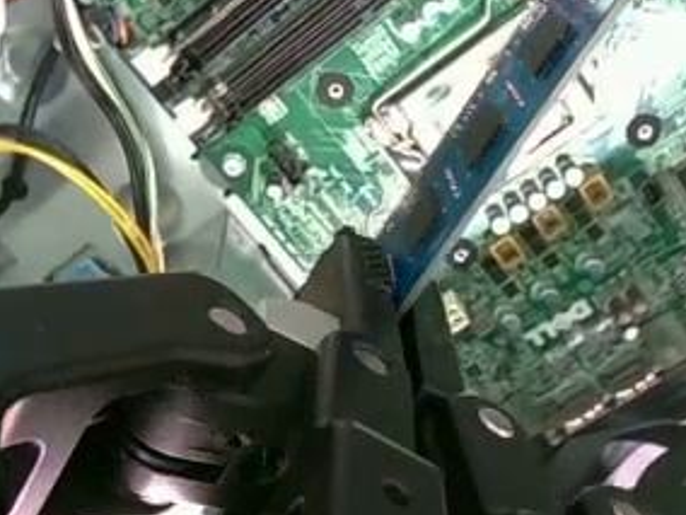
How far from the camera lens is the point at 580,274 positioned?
0.356 m

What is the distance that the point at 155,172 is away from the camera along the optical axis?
13.56 inches

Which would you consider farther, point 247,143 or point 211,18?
point 247,143

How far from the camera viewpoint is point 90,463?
10.9 cm

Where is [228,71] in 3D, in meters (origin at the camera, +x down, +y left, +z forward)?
(-0.060, 0.037, 0.318)

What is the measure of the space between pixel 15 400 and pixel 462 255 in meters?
0.274

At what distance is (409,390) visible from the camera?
0.408ft

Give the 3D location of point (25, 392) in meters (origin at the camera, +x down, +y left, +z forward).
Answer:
(0.013, 0.030, 0.088)

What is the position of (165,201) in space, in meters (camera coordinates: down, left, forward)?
(-0.020, 0.065, 0.351)

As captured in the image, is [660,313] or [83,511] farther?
[660,313]

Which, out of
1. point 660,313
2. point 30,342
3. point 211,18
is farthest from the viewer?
point 660,313

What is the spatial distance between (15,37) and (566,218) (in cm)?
19.9

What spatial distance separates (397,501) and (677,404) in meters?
0.241

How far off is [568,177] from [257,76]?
110 mm

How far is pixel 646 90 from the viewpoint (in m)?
0.329

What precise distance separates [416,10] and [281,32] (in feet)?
0.143

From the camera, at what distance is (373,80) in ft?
1.066

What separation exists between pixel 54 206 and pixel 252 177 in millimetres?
75

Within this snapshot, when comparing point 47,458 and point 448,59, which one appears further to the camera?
point 448,59

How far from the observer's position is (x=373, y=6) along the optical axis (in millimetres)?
312

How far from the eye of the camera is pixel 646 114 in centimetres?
33.2

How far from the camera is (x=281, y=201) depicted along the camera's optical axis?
34.3cm

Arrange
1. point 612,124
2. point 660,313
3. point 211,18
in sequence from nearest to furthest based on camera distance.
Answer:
1. point 211,18
2. point 612,124
3. point 660,313
